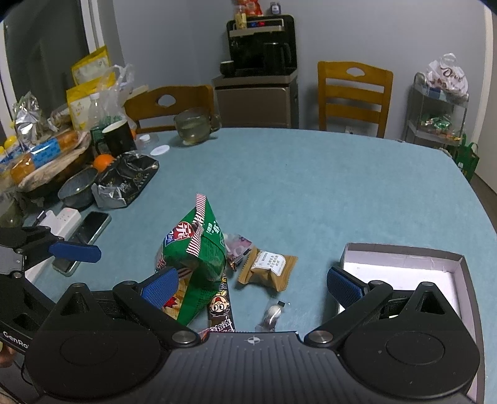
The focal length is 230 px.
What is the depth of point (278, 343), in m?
0.05
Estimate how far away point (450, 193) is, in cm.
38.4
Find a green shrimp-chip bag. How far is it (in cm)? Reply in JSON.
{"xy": [192, 247], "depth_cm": 18.5}
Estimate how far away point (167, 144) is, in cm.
67.9
